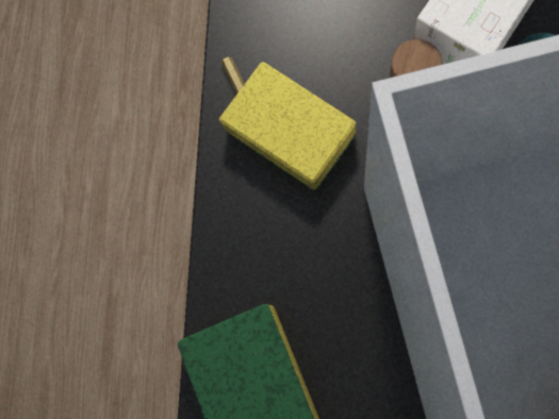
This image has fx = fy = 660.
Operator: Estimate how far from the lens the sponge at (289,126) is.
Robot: Approximately 48.4 centimeters
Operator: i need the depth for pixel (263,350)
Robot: Approximately 45.5 centimeters
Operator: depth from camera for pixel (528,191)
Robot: Approximately 48.5 centimeters
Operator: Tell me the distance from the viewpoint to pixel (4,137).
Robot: Approximately 154.4 centimeters
